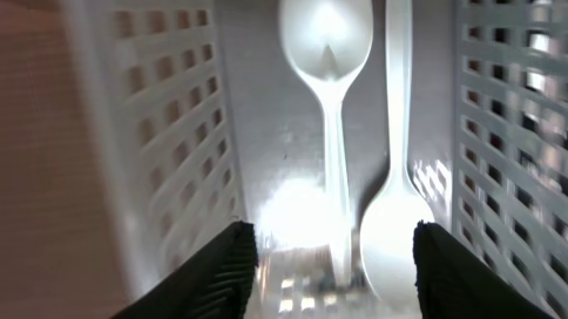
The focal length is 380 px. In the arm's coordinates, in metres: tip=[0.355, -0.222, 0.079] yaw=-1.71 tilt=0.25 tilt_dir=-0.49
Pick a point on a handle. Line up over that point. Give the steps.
Handle: at (336, 176)
Going straight down, the gripper lands at: (312, 138)
Error right in the picture ≈ 0.012 m
Error up in the picture ≈ -0.020 m
Picture right, in the arm's axes = (cos(yaw), sin(yaw)) = (cos(-1.71), sin(-1.71)) = (-0.139, -0.990)
Picture up, in the arm's axes = (-sin(yaw), cos(yaw)) = (0.990, -0.139)
Move = error right · picture right + error up · picture up = 0.012 · (-0.139, -0.990) + (-0.020) · (0.990, -0.139) = (-0.021, -0.009) m
Target = tip + move = (0.355, -0.222) + (-0.021, -0.009) = (0.334, -0.231) m
Length of the move = √((-0.021)² + (-0.009)²) = 0.023 m
Lined up before moving (within 0.02 m)? 0.023 ≥ 0.02, so no
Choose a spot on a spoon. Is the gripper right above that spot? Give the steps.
Spoon: at (325, 1)
Going straight down, the gripper lands at: (312, 138)
Error right in the picture ≈ 0.006 m
Error up in the picture ≈ 0.061 m
Picture right, in the arm's axes = (cos(yaw), sin(yaw)) = (cos(-1.71), sin(-1.71)) = (-0.139, -0.990)
Picture up, in the arm's axes = (-sin(yaw), cos(yaw)) = (0.990, -0.139)
Move = error right · picture right + error up · picture up = 0.006 · (-0.139, -0.990) + 0.061 · (0.990, -0.139) = (0.060, -0.014) m
Target = tip + move = (0.355, -0.222) + (0.060, -0.014) = (0.415, -0.236) m
Length of the move = √(0.060² + (-0.014)²) = 0.062 m
Lined up (within 0.02 m)? 0.062 ≥ 0.02, so no
